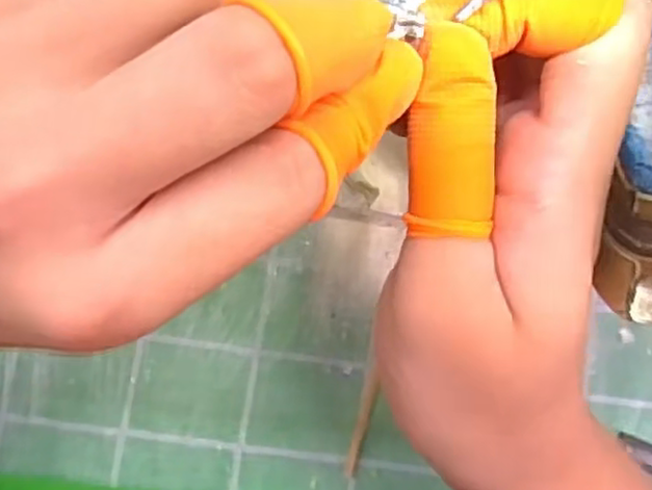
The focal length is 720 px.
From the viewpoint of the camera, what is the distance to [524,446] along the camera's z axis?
0.185 m

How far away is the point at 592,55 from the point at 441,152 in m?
0.041

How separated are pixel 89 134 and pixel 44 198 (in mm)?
14

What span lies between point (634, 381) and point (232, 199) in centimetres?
25.0

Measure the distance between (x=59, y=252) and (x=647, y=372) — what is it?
275 millimetres

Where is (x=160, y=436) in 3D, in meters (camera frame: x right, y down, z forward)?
(-0.066, 0.075, 0.305)

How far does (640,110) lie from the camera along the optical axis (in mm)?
194

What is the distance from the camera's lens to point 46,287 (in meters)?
0.127

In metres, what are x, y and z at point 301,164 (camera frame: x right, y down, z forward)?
(-0.004, -0.016, 0.135)

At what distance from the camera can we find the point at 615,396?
1.043ft

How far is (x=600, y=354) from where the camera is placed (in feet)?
1.047

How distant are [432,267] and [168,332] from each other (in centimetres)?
16.3

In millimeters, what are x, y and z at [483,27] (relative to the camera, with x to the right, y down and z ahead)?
(37, -52, 163)

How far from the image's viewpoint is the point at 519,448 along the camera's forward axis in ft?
0.610

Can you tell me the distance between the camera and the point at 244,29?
0.111 metres

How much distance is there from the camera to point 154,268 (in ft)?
0.429

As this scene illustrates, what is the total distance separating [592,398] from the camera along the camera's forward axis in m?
0.318
